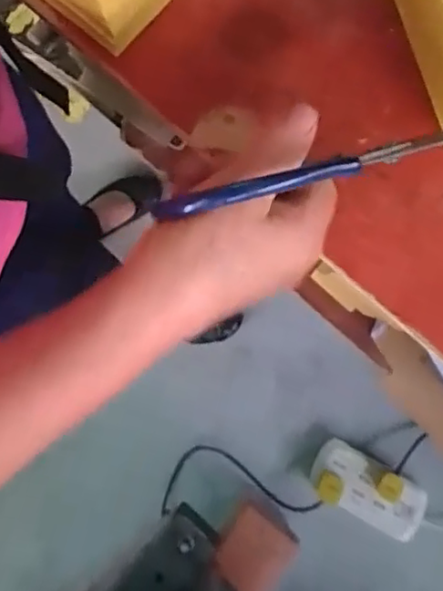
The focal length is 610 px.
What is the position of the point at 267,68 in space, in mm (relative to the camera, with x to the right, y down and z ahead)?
(29, -142, 363)

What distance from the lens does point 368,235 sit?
0.361m

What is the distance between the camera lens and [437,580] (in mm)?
1220

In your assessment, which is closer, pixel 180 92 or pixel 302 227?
pixel 302 227

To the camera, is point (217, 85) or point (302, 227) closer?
point (302, 227)

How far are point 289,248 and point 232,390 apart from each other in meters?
0.992

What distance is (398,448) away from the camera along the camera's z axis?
1198mm

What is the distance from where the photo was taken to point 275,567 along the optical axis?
1.027m

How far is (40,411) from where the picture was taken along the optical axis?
269mm

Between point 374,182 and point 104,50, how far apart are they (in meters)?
0.194

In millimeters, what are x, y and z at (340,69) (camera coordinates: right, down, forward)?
(76, -143, 364)

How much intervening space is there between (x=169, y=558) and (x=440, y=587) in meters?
0.501

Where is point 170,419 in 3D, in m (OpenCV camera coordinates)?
(-0.091, 0.217, 1.255)

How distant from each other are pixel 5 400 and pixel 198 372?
100.4 cm

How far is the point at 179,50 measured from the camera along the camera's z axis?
37.0cm

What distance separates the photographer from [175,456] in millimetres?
1239

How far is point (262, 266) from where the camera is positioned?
27.7cm

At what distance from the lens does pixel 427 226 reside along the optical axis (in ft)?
1.179

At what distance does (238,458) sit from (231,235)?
1.009m

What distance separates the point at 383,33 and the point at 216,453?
984mm
